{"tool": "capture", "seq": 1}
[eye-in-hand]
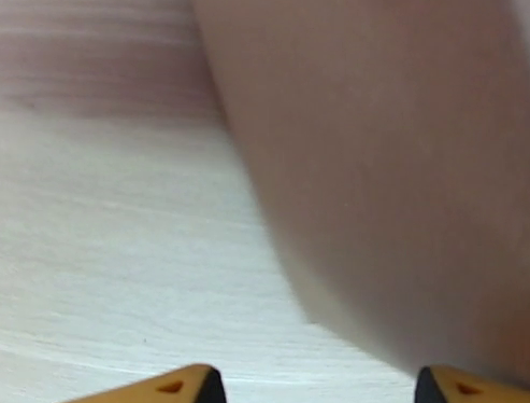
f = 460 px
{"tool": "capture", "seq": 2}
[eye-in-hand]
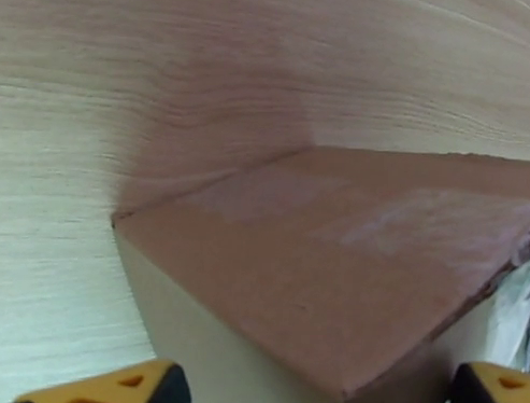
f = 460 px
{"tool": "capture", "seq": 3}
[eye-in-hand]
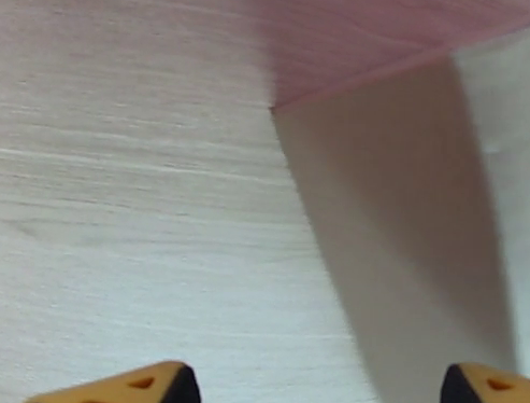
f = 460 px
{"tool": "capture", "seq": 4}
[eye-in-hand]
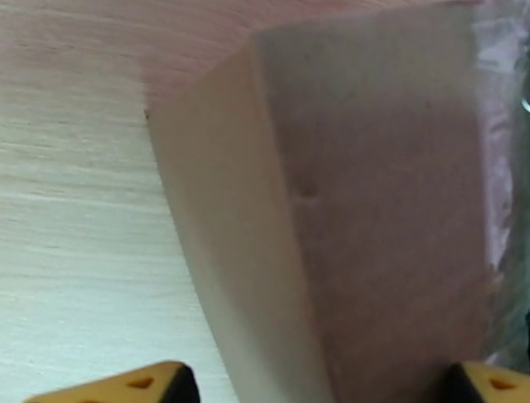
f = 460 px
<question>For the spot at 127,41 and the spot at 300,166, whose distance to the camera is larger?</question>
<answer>the spot at 127,41</answer>
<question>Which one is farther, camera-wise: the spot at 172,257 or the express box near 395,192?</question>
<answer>the spot at 172,257</answer>
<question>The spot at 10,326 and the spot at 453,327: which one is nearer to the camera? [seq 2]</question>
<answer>the spot at 453,327</answer>
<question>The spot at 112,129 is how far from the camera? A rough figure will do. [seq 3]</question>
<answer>225 mm</answer>
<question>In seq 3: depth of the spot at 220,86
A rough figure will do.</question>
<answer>236 mm</answer>
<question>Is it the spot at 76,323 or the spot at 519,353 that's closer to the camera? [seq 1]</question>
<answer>the spot at 519,353</answer>
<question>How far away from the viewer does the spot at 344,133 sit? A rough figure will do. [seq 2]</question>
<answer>281 mm</answer>
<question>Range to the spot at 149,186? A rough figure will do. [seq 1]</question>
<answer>223 mm</answer>
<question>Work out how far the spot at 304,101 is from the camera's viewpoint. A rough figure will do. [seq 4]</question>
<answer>65 mm</answer>
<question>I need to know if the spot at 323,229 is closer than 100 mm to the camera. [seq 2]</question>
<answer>no</answer>
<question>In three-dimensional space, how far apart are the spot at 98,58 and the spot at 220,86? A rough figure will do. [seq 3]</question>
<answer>69 mm</answer>
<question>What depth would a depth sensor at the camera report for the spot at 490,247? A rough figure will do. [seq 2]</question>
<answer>109 mm</answer>
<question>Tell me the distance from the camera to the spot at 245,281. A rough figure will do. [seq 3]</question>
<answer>250 mm</answer>
